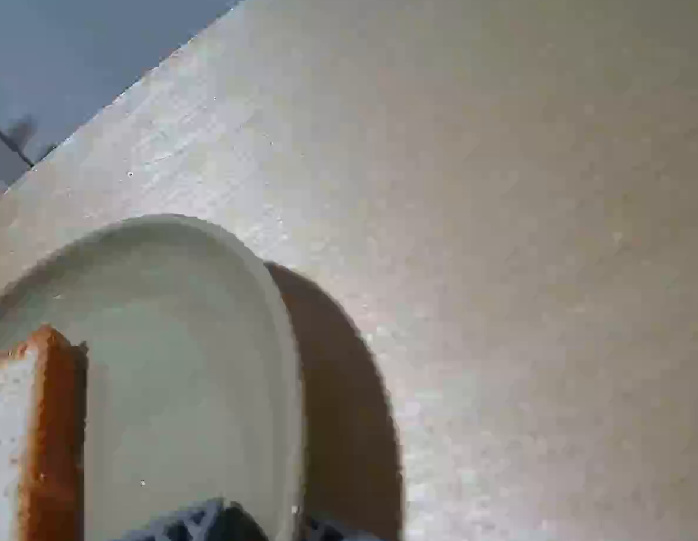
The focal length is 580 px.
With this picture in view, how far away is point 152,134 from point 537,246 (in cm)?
22.1

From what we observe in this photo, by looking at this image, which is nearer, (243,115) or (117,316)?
(117,316)

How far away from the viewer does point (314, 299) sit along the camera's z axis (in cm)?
15.4

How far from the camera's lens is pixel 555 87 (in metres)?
0.164

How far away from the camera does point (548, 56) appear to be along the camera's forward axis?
0.174 metres

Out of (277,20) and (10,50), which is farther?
(10,50)

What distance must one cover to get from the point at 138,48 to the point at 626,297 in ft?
5.467

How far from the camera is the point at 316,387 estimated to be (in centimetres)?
13.4

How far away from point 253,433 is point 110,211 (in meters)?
0.178

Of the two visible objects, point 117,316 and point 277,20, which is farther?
point 277,20

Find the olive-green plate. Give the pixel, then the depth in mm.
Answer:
(201,364), 138 mm

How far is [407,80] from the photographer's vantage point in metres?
0.201

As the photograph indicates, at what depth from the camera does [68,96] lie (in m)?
1.554

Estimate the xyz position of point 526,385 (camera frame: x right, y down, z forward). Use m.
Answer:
(0.034, 0.021, 0.111)

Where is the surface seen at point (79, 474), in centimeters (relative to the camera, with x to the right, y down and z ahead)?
(-6.9, 5.2, 13.6)

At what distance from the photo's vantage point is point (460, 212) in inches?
5.89

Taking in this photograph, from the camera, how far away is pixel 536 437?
0.104 meters

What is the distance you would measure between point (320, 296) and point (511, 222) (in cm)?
5.0
